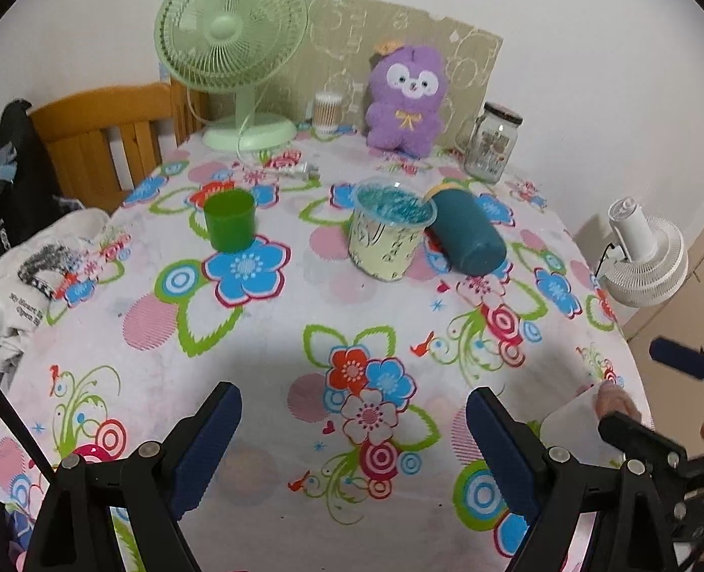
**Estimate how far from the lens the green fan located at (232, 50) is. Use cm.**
30.3 cm

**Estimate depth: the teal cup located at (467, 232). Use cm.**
30.4 cm

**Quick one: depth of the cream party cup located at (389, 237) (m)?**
0.259 m

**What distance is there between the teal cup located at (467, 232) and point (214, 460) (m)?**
0.298 m

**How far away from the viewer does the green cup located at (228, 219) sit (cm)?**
26.6 cm

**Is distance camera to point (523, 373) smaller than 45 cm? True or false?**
True

